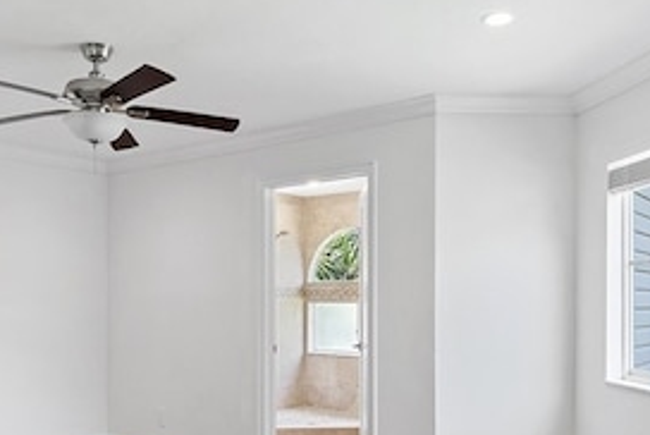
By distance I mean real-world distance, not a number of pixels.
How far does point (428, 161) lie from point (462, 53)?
0.84 meters

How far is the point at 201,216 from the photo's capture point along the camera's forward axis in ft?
17.4

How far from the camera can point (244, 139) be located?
5052mm

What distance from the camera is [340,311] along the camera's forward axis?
25.9 ft

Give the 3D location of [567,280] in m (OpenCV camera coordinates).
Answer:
(1.41, 0.39, 4.14)

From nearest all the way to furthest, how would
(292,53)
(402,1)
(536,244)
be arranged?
1. (402,1)
2. (292,53)
3. (536,244)

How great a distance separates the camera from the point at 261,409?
483cm

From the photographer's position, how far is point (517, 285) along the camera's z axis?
4109 millimetres

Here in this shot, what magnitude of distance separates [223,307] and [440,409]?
1893 millimetres

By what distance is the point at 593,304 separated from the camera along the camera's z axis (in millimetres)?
3965

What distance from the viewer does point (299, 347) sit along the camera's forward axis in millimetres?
7770

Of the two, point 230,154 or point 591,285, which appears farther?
point 230,154

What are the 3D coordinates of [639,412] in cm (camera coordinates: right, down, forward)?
(158, 100, 353)

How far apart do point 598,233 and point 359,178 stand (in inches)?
57.6

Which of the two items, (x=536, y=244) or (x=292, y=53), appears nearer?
(x=292, y=53)

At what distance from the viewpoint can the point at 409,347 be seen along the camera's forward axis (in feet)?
13.6

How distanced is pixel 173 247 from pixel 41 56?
7.85ft

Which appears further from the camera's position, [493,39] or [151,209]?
[151,209]

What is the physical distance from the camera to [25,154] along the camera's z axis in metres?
5.33

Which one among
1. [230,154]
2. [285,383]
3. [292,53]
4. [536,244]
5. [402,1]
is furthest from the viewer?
[285,383]

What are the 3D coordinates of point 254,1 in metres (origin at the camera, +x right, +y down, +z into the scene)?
(-0.30, -0.87, 2.83)

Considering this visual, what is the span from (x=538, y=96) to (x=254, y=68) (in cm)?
172

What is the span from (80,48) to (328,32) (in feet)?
3.86
